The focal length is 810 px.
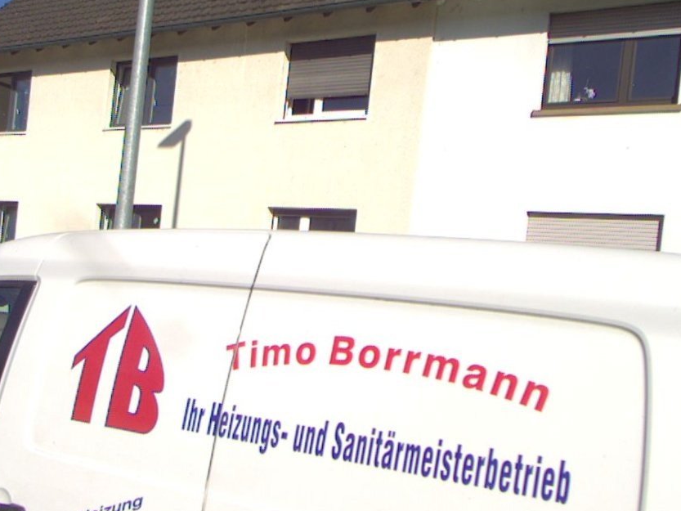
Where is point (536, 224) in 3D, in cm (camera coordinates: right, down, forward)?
(275, -39, 1183)

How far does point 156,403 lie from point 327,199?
36.4 feet

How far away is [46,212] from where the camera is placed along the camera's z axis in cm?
1626

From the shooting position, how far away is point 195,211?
14.5m

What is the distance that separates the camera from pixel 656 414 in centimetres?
172

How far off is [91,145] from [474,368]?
49.6ft

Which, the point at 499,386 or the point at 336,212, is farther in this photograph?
the point at 336,212

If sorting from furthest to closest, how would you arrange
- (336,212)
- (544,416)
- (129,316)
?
(336,212) → (129,316) → (544,416)

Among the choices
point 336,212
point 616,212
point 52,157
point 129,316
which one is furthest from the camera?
point 52,157

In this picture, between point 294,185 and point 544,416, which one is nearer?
point 544,416

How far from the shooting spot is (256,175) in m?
14.0

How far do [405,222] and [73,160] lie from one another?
738 centimetres

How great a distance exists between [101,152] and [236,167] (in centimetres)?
328

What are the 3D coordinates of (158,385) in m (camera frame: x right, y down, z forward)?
(-0.52, 0.36, 2.25)

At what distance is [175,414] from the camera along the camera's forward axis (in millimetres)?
2184

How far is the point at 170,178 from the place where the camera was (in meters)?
14.8

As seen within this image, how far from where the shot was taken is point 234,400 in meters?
2.13

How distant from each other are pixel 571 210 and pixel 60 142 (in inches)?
401

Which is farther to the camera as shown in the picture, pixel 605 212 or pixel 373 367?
pixel 605 212

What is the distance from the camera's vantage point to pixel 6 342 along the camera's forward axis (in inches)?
99.1

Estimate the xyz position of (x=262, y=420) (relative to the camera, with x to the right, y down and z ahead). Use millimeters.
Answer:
(-206, 415, 2072)

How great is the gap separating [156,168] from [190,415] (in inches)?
525

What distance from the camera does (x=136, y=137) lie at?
7128 mm
